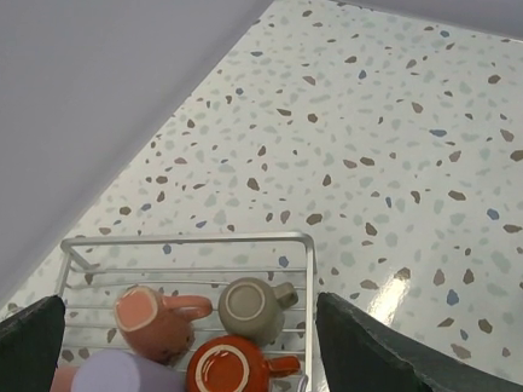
The beige cup at 253,307 remains still. In the picture, must the orange-red cup at 228,379 travel down or up to get to it?
Up.
As seen in the frame, on which horizontal side of the salmon cup at 146,315 are the fingertips?
Right.
From the camera's view, compared with the orange-red cup at 228,379, is the salmon cup at 146,315 right or left?
Left.
As seen in the frame, on which horizontal side of the beige cup at 253,307 are the fingertips?
Left.
Judging by the image, which way, down or up, should the orange-red cup at 228,379 go to reach the salmon cup at 146,315?
Up.
